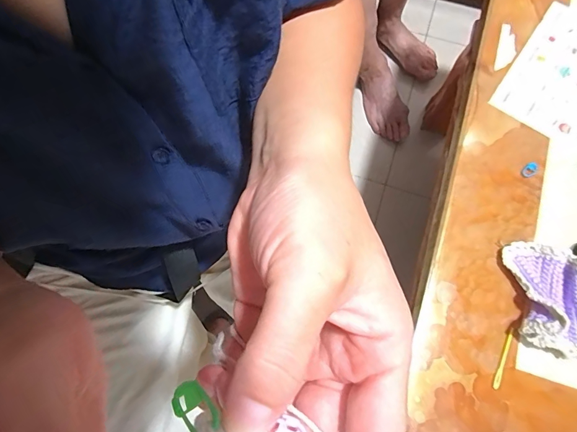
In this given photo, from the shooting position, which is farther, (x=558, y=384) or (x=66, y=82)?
(x=558, y=384)

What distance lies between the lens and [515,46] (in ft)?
1.797

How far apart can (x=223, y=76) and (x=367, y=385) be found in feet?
0.622

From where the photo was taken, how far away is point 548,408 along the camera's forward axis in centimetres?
41.5

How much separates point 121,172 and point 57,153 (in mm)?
44

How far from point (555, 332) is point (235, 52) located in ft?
1.323

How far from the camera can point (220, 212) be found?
0.301 m

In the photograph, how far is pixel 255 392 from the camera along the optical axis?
115 millimetres

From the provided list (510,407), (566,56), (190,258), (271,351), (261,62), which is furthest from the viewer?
(566,56)

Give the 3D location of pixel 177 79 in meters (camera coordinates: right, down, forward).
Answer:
(-0.060, -0.072, 0.196)

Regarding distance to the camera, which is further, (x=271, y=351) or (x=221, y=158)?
(x=221, y=158)

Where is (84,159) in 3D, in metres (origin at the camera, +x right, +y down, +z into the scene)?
(-0.124, -0.034, 0.221)

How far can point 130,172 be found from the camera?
0.819ft

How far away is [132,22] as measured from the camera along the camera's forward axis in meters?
0.178

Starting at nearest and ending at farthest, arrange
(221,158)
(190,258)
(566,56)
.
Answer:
(221,158) → (190,258) → (566,56)

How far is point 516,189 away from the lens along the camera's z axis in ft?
1.587

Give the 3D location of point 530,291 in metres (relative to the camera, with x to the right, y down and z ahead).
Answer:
(0.262, 0.084, 0.428)

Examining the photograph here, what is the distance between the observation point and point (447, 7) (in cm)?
112.6

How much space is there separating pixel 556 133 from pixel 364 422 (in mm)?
525

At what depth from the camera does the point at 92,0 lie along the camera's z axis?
6.77 inches

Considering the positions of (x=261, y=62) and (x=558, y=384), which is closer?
(x=261, y=62)

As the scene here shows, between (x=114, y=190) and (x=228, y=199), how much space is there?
3.26 inches

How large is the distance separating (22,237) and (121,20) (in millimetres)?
150
